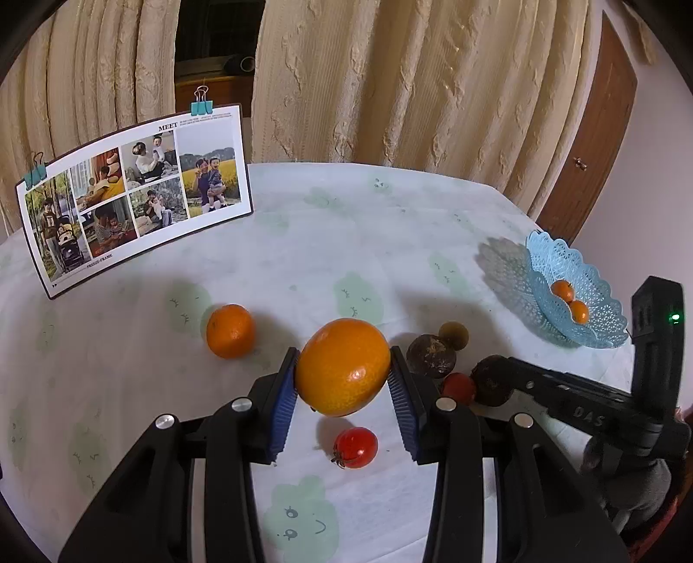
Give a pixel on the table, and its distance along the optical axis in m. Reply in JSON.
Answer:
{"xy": [433, 225], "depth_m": 0.368}

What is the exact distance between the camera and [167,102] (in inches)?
14.50

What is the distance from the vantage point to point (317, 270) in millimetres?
263

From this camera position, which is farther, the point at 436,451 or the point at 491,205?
the point at 491,205

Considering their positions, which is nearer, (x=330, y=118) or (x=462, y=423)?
(x=462, y=423)

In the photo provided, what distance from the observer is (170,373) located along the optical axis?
0.161 metres

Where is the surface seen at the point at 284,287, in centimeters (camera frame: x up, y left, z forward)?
(-0.1, 5.4, 24.1)

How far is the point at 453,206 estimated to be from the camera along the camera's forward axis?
435mm

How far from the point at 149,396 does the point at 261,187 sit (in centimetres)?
31.1

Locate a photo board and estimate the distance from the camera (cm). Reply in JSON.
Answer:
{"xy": [134, 195], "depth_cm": 20.7}

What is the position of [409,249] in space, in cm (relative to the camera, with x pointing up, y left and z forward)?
(4.5, -7.9, 31.5)

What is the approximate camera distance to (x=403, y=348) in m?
0.214

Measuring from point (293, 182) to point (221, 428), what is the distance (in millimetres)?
373

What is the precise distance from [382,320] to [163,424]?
0.641 feet

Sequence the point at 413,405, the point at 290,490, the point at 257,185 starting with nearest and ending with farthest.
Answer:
the point at 413,405 → the point at 290,490 → the point at 257,185

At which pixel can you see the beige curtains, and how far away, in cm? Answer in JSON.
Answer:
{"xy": [390, 87], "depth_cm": 49.2}

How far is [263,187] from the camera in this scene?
1.178ft

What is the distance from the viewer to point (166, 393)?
149mm

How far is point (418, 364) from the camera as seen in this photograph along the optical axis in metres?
0.186

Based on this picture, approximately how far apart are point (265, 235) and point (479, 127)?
797 mm
